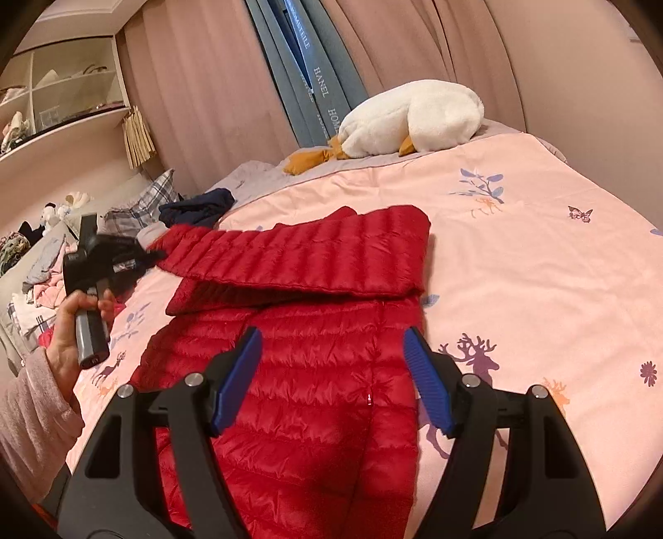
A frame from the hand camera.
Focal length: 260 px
Need the closer of the red quilted puffer jacket @ (314, 373) and the white plush goose @ (410, 116) to the camera. The red quilted puffer jacket.
Find the distance between the spot at pixel (131, 138) and the camera. Measure in centimeters. 123.0 cm.
Which is the more faraway one, the dark navy garment @ (194, 207) or the spot at pixel (340, 282)? The dark navy garment @ (194, 207).
If you stretched a string from the white plush goose @ (410, 116) straight to the pink bed cover @ (538, 270), how long would it be? Measure in centimeters. 55.3 cm.
Estimate the camera's range to the spot at pixel (241, 306). Measure in centimeters. 33.5 cm.
Depth to the pink bed cover @ (538, 270), please. Measure in centimeters. 22.2 cm.
